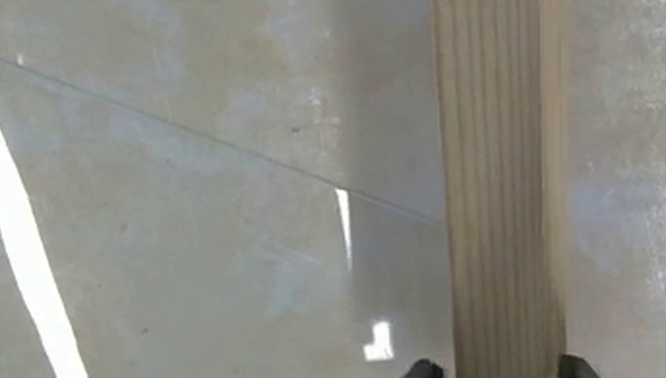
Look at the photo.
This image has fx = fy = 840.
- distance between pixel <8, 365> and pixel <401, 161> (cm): 8.4
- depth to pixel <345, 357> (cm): 16.0
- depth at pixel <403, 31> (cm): 13.6
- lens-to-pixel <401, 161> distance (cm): 14.4
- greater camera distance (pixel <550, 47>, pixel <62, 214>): pixel <62, 214>
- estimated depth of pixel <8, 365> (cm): 17.0
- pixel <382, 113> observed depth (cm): 14.2
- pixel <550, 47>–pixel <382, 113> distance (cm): 3.0
